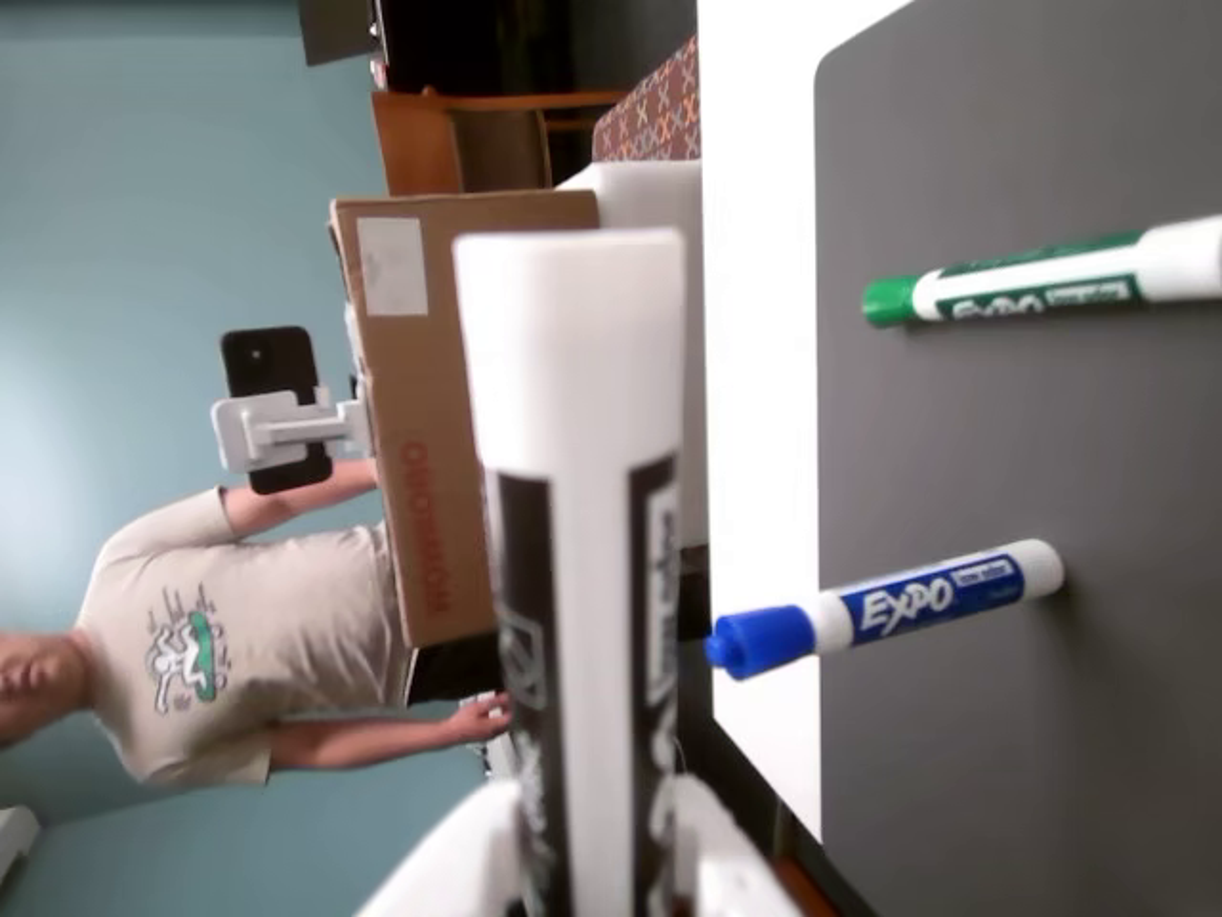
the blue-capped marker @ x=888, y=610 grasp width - 1.5cm
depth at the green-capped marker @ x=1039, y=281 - 18.5cm
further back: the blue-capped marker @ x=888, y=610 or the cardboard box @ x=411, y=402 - the cardboard box
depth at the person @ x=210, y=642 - 99.7cm
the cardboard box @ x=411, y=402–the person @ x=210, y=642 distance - 66.9cm
